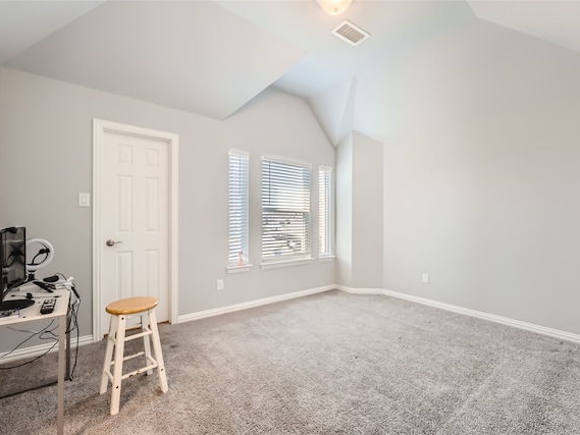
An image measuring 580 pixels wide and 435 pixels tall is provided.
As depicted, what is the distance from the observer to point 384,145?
4.37 meters

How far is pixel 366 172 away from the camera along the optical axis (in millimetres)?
4443

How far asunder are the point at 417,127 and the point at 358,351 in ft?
9.82

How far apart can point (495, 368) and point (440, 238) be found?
183 cm

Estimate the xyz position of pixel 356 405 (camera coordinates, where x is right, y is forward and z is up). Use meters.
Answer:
(0.42, 1.76, -1.17)

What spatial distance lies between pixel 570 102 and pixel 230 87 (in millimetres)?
3393

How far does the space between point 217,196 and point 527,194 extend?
11.3 feet

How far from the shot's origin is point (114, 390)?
1.72 metres

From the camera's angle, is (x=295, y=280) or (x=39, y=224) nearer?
(x=39, y=224)

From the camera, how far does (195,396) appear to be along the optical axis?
188 centimetres

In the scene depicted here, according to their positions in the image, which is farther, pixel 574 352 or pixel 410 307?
pixel 410 307

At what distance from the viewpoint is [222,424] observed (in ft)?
5.33

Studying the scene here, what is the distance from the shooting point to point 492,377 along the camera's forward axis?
2.06m

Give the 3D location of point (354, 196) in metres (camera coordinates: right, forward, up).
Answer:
(1.02, 4.47, 0.34)

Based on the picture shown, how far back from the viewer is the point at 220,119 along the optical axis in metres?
3.50

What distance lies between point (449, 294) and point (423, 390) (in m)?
2.09

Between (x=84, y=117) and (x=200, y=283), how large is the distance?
2.01m

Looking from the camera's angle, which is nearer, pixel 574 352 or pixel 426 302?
pixel 574 352

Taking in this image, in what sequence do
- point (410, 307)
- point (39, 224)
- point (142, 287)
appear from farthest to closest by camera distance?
point (410, 307), point (142, 287), point (39, 224)

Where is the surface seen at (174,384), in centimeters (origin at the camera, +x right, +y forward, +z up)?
(-80, 202, -116)

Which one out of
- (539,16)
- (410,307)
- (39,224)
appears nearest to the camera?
(539,16)

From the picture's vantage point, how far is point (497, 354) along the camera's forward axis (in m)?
2.43

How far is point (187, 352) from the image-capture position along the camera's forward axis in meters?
2.49
